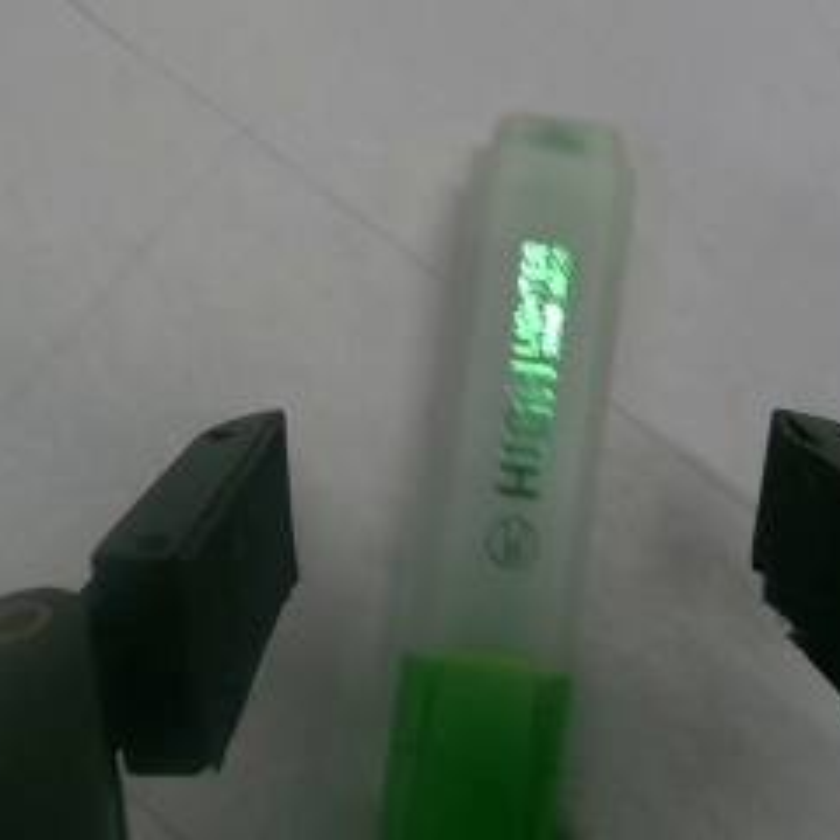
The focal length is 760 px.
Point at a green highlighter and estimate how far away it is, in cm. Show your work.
Location: (488, 656)
Opposite edges: (437, 474), (594, 493)
Apparent size = sqrt((594 - 437)^2 + (493 - 474)^2) = 158 px
Actual size ≈ 2.3 cm
Distance from the camera = focal length * actual size / apparent size = 760 * 2.3 / 158 = 11.1 cm
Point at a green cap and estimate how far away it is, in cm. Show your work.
Location: (481, 708)
Opposite edges: (394, 740), (558, 757)
Apparent size = sqrt((558 - 394)^2 + (757 - 740)^2) = 165 px
Actual size ≈ 2.3 cm
Distance from the camera = focal length * actual size / apparent size = 760 * 2.3 / 165 = 10.6 cm
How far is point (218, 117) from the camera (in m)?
0.13
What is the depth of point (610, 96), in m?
0.13
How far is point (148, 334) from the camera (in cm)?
12.7
